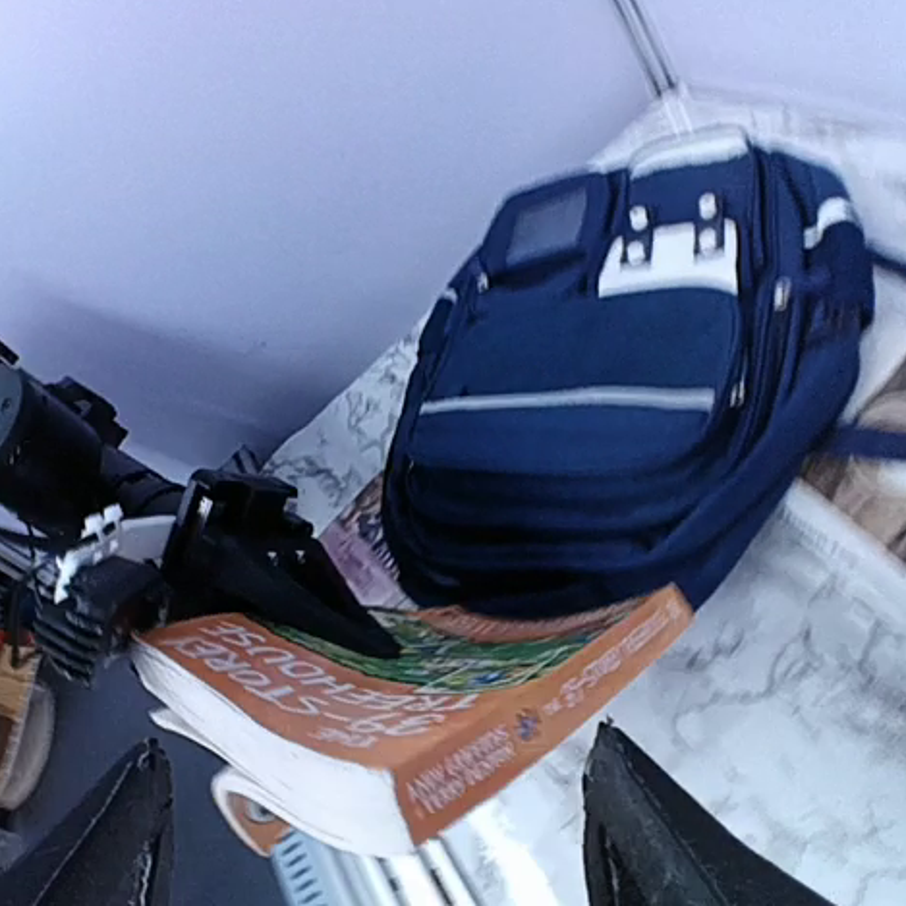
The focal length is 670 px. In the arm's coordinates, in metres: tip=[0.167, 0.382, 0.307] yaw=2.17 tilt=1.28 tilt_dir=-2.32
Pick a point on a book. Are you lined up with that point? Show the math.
Book: at (358, 750)
Spot straight below the gripper: (710, 848)
Gap right in the picture ~ -0.033 m
Gap up in the picture ~ 0.020 m
Picture right, in the arm's axes = (cos(yaw), sin(yaw)) = (cos(2.17), sin(2.17)) = (-0.564, 0.826)
Picture up, in the arm's axes = (-sin(yaw), cos(yaw)) = (-0.826, -0.564)
Move = gap right * picture right + gap up * picture up = -0.033 * (-0.564, 0.826) + 0.020 * (-0.826, -0.564) = (0.002, -0.039) m
Goal = tip + move = (0.167, 0.382) + (0.002, -0.039) = (0.169, 0.343) m
Distance to move = sqrt(0.002**2 + (-0.039)**2) = 0.039 m
Lined up (within 0.02 m)? 0.039 >= 0.02, so no
